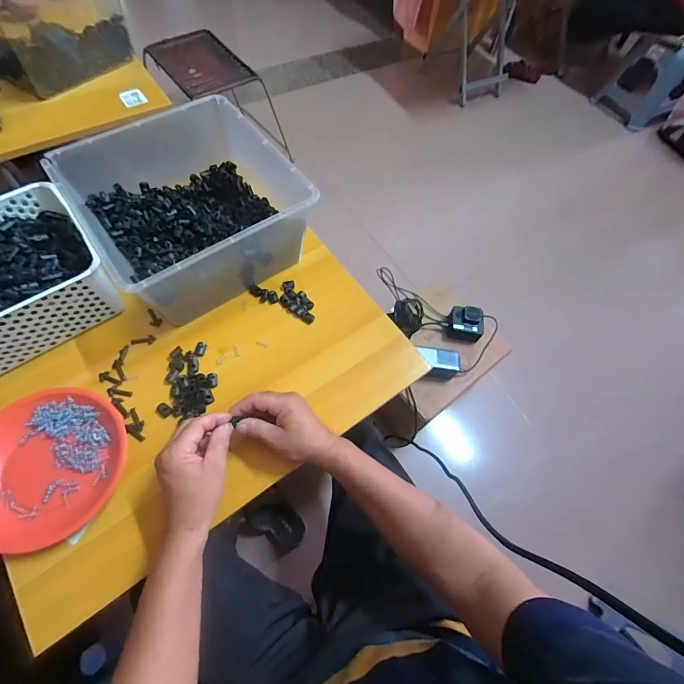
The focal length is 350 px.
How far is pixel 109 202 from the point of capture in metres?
0.59

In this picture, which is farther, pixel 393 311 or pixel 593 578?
pixel 593 578

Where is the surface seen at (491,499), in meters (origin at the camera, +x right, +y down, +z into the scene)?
(0.806, 0.850, 1.885)

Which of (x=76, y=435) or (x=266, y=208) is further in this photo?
(x=266, y=208)

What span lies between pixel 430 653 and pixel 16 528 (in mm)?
496

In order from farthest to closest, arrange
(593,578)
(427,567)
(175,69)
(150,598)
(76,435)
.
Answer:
(593,578)
(175,69)
(76,435)
(427,567)
(150,598)

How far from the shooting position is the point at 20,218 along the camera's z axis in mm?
539

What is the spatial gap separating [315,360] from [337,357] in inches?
1.44

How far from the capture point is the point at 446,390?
0.84 metres

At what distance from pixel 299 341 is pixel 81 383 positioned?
321 millimetres

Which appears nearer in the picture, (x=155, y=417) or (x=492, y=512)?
(x=155, y=417)

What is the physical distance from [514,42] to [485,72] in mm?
192

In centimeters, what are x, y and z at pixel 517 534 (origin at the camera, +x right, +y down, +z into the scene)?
(91.3, 100.3, 181.7)

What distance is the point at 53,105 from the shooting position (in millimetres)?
798

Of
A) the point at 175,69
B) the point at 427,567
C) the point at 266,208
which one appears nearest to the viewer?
the point at 427,567

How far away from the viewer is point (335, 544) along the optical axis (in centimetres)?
58.2

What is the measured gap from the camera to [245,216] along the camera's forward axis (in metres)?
0.65

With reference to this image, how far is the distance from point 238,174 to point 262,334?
1.129ft

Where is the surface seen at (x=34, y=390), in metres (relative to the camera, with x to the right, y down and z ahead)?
(-0.438, 0.069, 0.495)

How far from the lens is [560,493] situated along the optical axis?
5.158 feet

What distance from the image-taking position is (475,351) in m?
0.89

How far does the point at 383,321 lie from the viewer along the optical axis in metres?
0.58

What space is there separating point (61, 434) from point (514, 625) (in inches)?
22.32
